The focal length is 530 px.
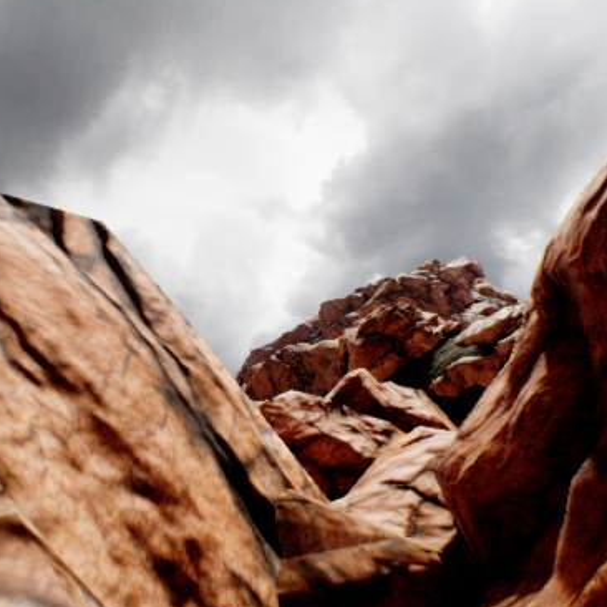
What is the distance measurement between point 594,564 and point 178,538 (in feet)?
19.4

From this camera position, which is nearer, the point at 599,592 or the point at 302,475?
the point at 599,592

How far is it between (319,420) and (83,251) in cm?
1772

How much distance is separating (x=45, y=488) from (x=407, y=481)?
44.5ft

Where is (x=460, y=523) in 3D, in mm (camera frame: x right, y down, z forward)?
(3394, 4939, 12130)

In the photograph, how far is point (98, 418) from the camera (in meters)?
8.59

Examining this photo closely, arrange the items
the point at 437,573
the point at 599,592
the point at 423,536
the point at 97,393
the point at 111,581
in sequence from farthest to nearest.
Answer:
the point at 423,536, the point at 437,573, the point at 97,393, the point at 111,581, the point at 599,592

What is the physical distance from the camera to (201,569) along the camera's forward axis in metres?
8.64

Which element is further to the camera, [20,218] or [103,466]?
[20,218]

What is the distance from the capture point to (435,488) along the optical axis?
674 inches

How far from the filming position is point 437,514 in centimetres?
1602

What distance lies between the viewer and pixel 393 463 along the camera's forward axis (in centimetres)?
2024

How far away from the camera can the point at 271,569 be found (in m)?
10.5

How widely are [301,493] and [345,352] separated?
64.1m

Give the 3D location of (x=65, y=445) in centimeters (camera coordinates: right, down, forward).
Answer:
(-355, 212, 740)

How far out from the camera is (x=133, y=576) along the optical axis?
707 centimetres

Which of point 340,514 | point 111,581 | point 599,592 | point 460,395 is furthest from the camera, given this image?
point 460,395

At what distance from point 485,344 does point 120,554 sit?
170ft

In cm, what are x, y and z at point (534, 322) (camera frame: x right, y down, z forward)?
(490, 47, 1222)

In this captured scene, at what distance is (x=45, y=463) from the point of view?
6.68 metres

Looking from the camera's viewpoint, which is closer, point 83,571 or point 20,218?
point 83,571

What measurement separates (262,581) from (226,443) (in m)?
3.08

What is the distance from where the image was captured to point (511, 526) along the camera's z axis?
9.91 meters
